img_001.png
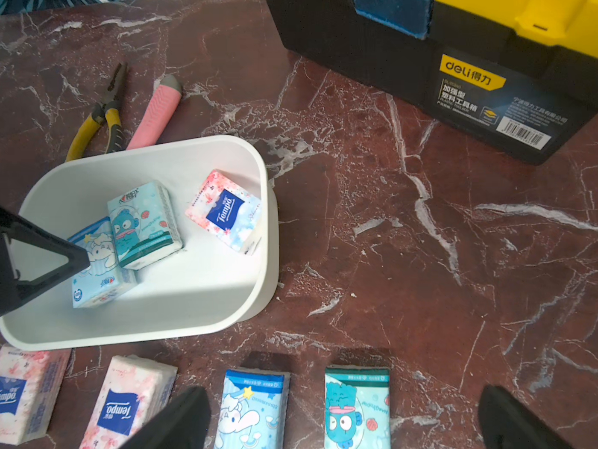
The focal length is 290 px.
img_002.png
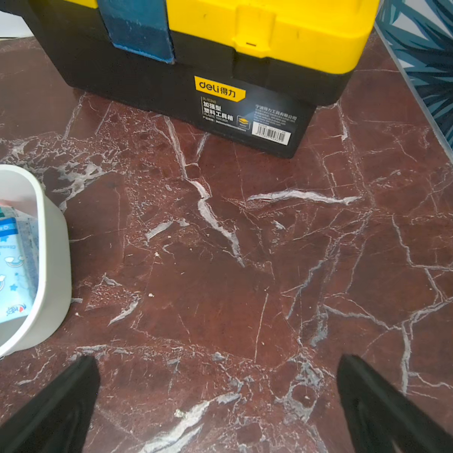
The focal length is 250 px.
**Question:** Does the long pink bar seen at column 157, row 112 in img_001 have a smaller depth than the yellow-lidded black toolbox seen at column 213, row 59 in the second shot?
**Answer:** no

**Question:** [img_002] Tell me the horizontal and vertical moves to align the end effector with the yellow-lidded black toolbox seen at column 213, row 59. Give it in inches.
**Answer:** left 0.2, up 4.2

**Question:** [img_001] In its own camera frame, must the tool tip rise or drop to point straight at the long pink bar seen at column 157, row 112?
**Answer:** up

